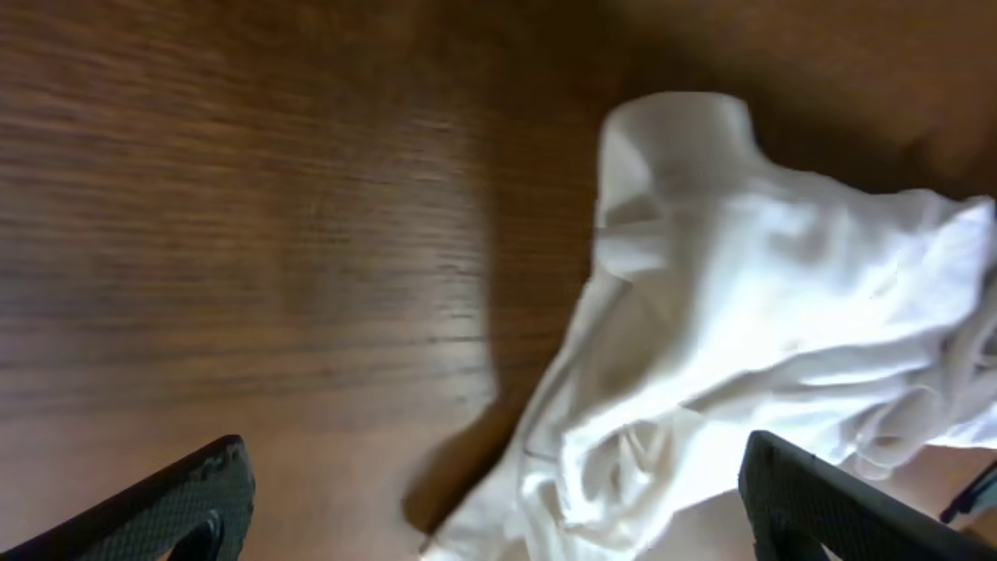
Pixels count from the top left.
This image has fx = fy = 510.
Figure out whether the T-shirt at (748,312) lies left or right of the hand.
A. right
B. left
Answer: A
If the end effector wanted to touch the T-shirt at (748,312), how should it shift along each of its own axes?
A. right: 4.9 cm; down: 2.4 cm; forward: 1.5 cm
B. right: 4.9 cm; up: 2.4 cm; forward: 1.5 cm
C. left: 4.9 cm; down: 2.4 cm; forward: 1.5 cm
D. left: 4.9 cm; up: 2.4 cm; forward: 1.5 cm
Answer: B
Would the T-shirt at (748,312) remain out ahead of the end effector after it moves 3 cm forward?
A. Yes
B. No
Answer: B
